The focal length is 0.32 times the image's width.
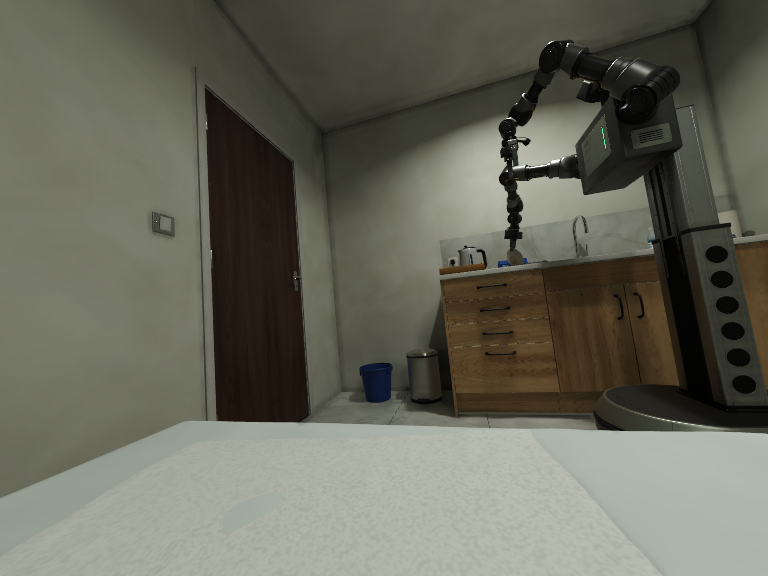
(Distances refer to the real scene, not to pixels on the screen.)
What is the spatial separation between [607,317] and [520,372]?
566mm

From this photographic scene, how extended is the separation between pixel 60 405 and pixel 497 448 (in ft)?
3.959

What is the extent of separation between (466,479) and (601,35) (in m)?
3.113

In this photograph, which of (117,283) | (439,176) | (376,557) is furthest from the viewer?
(439,176)

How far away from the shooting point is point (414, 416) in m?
1.791

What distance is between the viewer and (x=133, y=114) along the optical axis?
42.69 inches

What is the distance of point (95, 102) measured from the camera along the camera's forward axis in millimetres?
968

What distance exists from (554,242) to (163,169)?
2503mm

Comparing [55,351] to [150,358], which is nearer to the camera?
[55,351]

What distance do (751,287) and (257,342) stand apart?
2.638m

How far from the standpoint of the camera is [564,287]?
62.45 inches

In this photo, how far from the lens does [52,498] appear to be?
1.022ft

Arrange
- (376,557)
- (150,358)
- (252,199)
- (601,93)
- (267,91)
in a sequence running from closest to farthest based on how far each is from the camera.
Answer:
1. (376,557)
2. (150,358)
3. (601,93)
4. (252,199)
5. (267,91)

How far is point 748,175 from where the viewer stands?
174.0 cm

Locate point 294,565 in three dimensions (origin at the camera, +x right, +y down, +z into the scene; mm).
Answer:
(-64, 200, 194)

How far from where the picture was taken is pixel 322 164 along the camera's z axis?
107.18 inches

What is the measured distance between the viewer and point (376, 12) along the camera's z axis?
171.2 centimetres

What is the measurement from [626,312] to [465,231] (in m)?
1.222

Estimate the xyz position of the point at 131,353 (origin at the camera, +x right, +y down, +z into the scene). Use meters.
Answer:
(-0.923, 0.240, 0.984)

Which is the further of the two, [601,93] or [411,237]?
[411,237]

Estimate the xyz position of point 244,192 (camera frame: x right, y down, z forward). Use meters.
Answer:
(-0.848, -0.581, 1.637)

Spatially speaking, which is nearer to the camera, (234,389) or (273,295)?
(234,389)

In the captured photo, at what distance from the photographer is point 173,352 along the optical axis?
112.6 centimetres
